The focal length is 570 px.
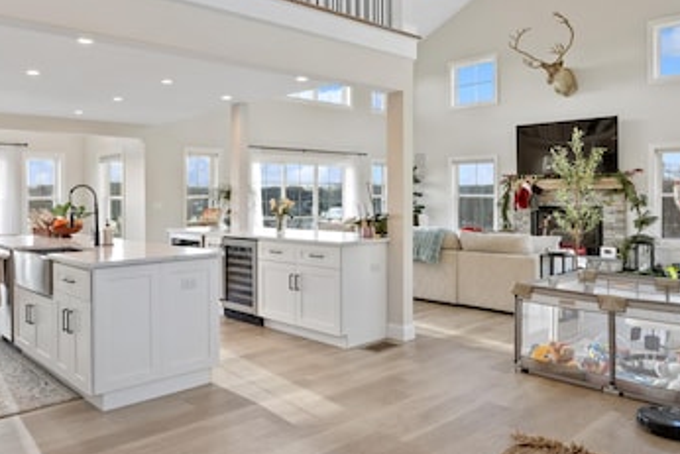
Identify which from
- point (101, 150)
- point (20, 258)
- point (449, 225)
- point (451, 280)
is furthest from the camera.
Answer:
point (449, 225)

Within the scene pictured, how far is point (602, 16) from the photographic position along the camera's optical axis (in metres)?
9.74

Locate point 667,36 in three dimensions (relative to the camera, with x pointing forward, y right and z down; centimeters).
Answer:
(925, 465, -280)

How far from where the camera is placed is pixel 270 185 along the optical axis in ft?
34.1

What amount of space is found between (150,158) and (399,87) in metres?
4.87

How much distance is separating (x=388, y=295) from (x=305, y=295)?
0.75 m

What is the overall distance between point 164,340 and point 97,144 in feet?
23.2

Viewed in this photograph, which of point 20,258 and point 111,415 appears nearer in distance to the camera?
point 111,415

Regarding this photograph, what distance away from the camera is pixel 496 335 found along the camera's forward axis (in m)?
5.49

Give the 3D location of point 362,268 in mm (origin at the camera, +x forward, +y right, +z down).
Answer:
(4920, 154, 342)

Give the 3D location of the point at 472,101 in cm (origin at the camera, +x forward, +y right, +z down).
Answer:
(1118, 236, -236)

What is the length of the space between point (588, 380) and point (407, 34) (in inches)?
120

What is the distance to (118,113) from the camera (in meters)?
7.08

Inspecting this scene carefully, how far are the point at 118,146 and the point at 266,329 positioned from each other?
5.11 metres

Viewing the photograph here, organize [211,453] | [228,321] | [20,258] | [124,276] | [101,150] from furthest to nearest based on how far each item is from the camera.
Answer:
[101,150]
[228,321]
[20,258]
[124,276]
[211,453]

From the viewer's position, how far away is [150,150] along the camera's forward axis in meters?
8.50

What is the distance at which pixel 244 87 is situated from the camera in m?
5.67

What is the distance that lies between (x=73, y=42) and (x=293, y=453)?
10.1 ft

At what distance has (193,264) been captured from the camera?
3.66 meters

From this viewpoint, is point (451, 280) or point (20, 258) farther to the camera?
point (451, 280)

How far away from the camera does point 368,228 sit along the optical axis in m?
5.27

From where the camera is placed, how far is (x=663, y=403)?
384cm
